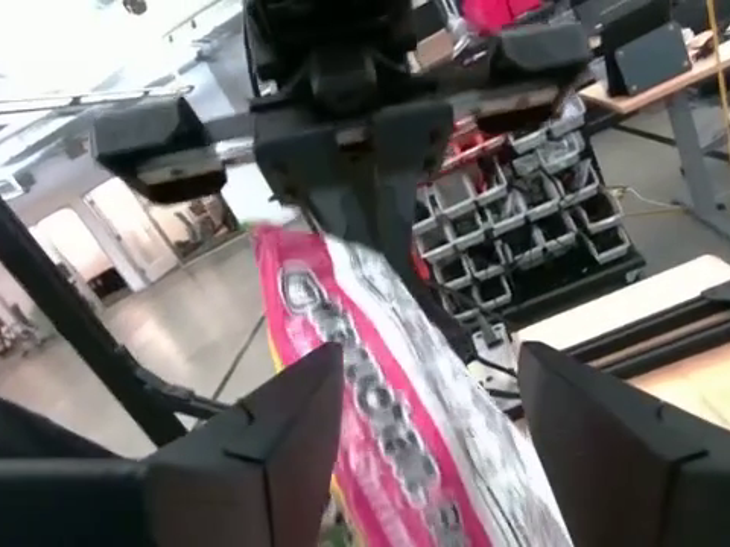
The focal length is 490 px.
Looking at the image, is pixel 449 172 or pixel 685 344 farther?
pixel 449 172

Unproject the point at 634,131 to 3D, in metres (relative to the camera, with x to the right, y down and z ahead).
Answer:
(2.192, -1.155, 3.894)

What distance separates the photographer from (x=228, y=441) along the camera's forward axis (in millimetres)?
62

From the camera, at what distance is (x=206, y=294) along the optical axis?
5.13 metres

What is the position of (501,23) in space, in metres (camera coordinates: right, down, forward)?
(0.535, -0.981, 1.903)

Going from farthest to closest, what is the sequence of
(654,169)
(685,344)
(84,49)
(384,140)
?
1. (84,49)
2. (654,169)
3. (685,344)
4. (384,140)

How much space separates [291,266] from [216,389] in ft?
11.00

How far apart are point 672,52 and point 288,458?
89.79 inches

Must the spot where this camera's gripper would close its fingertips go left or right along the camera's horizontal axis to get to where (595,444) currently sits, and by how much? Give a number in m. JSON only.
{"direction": "right", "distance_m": 0.021}

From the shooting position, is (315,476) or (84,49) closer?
(315,476)

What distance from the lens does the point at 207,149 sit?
0.19m

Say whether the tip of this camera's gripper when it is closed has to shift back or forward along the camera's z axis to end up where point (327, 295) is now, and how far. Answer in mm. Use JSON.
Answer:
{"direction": "forward", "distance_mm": 41}

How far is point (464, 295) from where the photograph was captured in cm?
226.1

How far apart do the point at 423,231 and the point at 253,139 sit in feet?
6.76

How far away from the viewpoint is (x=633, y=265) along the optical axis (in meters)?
2.08

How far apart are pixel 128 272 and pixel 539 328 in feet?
16.67

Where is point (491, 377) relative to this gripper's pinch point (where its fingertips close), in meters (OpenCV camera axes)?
(0.153, 0.117, 0.530)

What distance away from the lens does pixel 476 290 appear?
223.6cm

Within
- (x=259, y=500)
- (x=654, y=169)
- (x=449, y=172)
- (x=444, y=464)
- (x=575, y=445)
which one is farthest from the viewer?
(x=654, y=169)

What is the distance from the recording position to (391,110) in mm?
186

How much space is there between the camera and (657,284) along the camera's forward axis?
2.189 ft

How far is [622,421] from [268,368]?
3.30 meters

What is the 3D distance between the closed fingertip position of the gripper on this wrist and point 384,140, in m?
0.10

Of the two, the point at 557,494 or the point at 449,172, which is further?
the point at 449,172

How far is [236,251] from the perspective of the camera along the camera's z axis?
5.67 meters

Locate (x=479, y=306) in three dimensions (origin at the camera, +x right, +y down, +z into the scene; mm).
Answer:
(533, 151, 2257)

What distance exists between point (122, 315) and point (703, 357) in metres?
5.56
